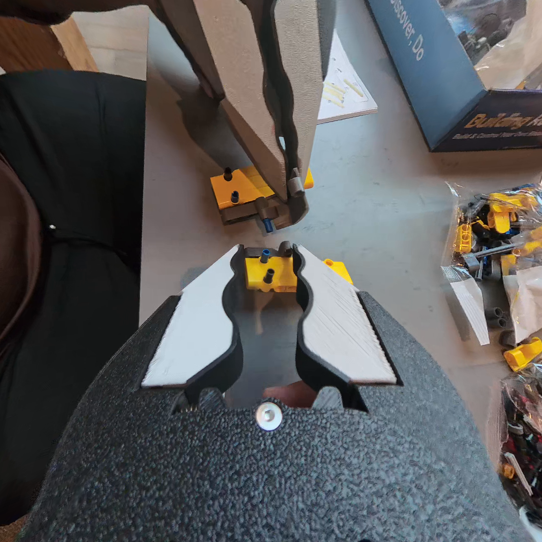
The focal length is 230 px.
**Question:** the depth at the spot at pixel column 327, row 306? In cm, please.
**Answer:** 8.9

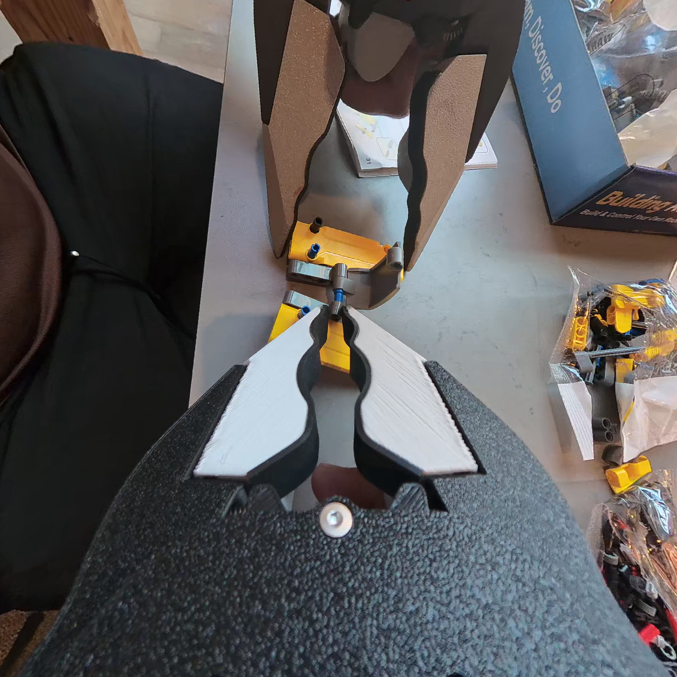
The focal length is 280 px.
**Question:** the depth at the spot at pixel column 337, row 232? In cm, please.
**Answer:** 16.9

